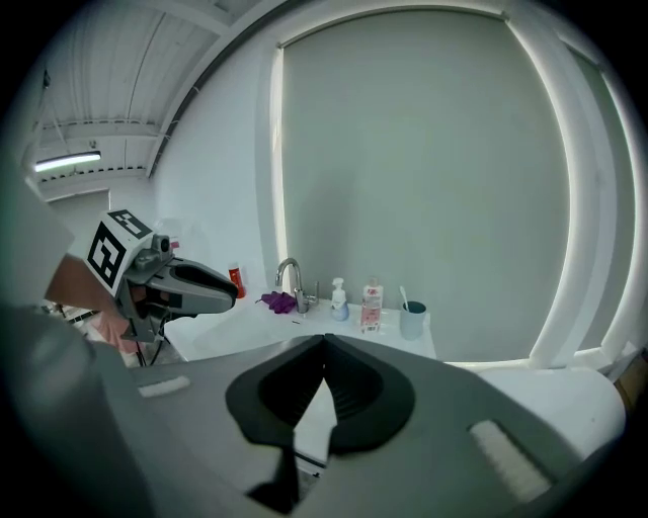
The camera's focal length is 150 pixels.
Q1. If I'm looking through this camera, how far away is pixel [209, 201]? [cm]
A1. 87.7

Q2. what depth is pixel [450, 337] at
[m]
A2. 0.604

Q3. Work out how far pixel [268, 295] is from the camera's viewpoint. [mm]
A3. 731

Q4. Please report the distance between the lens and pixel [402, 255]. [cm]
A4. 62.8

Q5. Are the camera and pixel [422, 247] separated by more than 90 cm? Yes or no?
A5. no

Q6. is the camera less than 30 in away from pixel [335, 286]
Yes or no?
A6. yes

